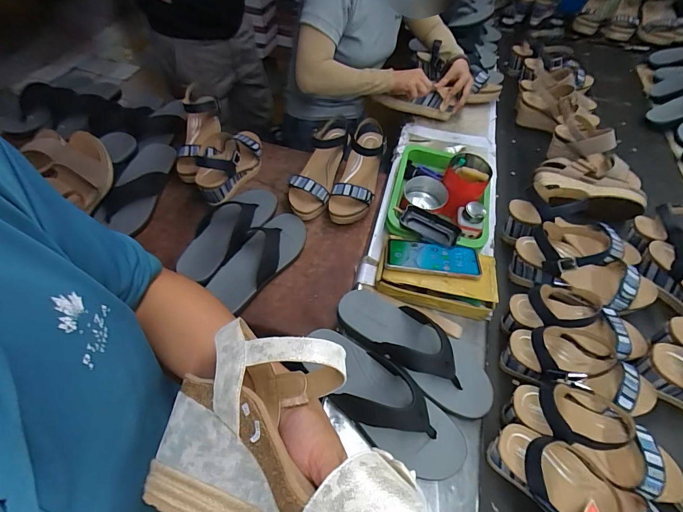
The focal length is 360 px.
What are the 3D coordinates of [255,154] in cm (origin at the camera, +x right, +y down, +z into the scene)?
(-21.0, -24.8, 87.8)

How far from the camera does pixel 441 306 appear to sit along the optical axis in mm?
636

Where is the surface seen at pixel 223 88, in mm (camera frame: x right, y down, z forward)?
(-443, -629, 1347)

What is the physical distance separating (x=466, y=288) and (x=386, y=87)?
56.2cm

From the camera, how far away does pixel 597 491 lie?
49.5cm

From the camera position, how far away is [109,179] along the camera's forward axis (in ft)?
2.432

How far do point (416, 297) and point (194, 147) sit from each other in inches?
24.40

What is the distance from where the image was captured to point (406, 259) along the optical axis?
2.102ft

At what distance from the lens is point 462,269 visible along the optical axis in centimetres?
62.9

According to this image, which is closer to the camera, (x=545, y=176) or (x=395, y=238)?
(x=395, y=238)

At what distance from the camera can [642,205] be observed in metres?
0.802

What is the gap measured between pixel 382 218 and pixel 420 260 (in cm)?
16.9

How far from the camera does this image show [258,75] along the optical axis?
137.8 centimetres

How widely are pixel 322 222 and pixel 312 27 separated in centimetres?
46.4

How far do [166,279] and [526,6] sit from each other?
171.3 centimetres

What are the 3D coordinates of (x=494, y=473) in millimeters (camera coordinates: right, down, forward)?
(226, 322, 530)

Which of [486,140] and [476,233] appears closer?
[476,233]

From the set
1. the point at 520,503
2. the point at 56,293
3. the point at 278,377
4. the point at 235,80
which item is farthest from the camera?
the point at 235,80

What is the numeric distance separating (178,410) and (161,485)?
47 millimetres

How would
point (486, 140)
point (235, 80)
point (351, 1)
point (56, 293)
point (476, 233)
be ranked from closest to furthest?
point (56, 293) → point (476, 233) → point (351, 1) → point (486, 140) → point (235, 80)

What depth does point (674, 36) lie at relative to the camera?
1.396m

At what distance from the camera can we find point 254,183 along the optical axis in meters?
0.898
